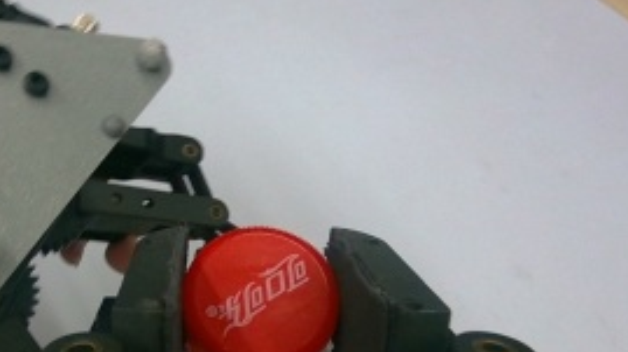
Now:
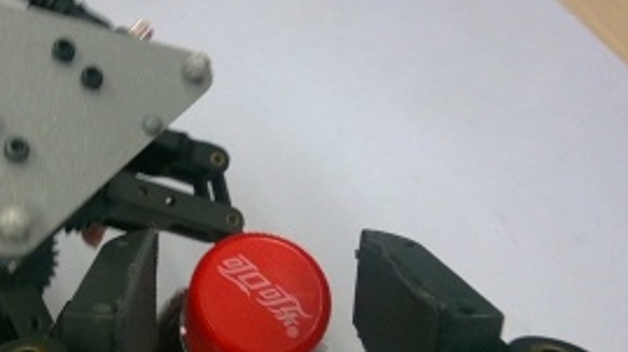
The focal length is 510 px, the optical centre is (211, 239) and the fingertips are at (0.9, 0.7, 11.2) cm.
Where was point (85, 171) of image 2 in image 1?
[46, 190]
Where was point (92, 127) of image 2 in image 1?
[46, 139]
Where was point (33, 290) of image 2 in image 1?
[17, 323]
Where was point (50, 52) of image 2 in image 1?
out of view
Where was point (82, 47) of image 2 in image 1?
[20, 52]
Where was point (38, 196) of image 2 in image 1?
out of view
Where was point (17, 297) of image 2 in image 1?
[0, 333]
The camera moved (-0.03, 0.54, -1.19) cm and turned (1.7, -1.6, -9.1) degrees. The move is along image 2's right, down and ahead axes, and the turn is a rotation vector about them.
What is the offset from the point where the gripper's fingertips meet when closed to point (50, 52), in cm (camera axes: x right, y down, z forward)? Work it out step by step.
Same point in image 1: out of view, so can't triangulate
Estimated depth ≈ 9.8 cm
Right of the camera = (x − centre x) × depth ÷ focal length = (50 − 211) × 9.8 ÷ 510 = -3.1 cm
Down from the camera = (y − centre y) × depth ÷ focal length = (52 − 239) × 9.8 ÷ 510 = -3.6 cm
Offset = (right, down, depth) − fingertips = (-3.1, -3.6, 9.8) − (0.9, 0.7, 11.2) = (-4.0, -4.3, -1.4) cm
Between the fingers? no
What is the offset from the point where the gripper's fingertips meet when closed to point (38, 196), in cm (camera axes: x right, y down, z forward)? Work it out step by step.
Same point in image 1: out of view, so can't triangulate
Estimated depth ≈ 9.6 cm
Right of the camera = (x − centre x) × depth ÷ focal length = (38 − 211) × 9.6 ÷ 510 = -3.3 cm
Down from the camera = (y − centre y) × depth ÷ focal length = (196 − 239) × 9.6 ÷ 510 = -0.8 cm
Offset = (right, down, depth) − fingertips = (-3.3, -0.8, 9.6) − (0.9, 0.7, 11.2) = (-4.2, -1.5, -1.6) cm
Between the fingers? no
